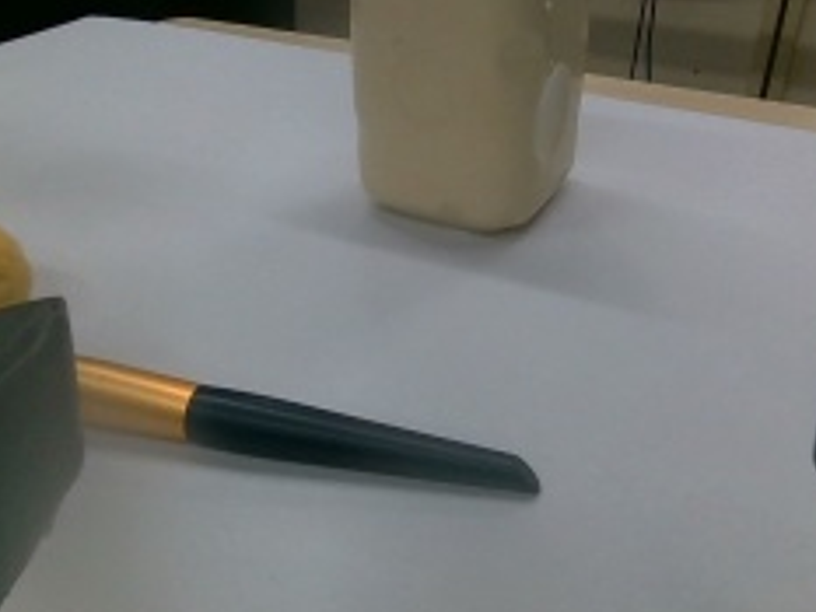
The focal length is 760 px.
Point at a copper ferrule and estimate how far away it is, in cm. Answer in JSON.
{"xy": [134, 400], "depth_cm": 21.8}
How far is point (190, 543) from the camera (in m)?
0.193
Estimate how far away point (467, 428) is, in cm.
22.4
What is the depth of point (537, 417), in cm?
22.5
